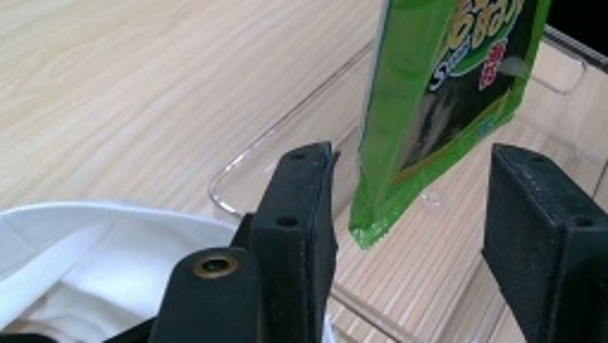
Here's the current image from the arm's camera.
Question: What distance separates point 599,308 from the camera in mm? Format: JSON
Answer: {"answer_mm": 75}

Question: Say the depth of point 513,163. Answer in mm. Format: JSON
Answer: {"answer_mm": 96}

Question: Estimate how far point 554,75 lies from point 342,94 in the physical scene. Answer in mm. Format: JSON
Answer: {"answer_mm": 199}

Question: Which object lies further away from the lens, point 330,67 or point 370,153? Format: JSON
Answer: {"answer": "point 330,67"}

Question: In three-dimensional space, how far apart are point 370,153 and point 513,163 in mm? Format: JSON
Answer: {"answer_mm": 69}

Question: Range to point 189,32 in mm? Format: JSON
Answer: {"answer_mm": 408}

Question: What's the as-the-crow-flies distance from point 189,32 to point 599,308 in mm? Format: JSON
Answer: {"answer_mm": 379}

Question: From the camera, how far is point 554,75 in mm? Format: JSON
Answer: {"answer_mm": 435}

